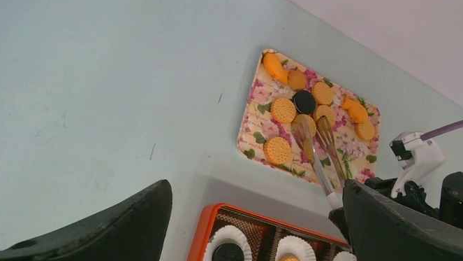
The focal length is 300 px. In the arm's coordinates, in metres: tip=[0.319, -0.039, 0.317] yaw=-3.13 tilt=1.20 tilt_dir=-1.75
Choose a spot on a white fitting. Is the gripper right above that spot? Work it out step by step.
White fitting: at (417, 154)
Spot straight below the gripper: (159, 216)
Error right in the image ~ 0.238 m
Error up in the image ~ 0.061 m
Image right, in the arm's axes = (cos(yaw), sin(yaw)) = (cos(-3.13), sin(-3.13)) = (-1.000, -0.012)
Image up, in the arm's axes = (-sin(yaw), cos(yaw)) = (0.012, -1.000)
Move = error right * image right + error up * image up = 0.238 * (-1.000, -0.012) + 0.061 * (0.012, -1.000) = (-0.237, -0.064) m
Goal = tip + move = (0.319, -0.039) + (-0.237, -0.064) = (0.082, -0.103) m
Distance to move = sqrt((-0.237)**2 + (-0.064)**2) = 0.245 m
Lined up (within 0.02 m)? 0.245 >= 0.02, so no
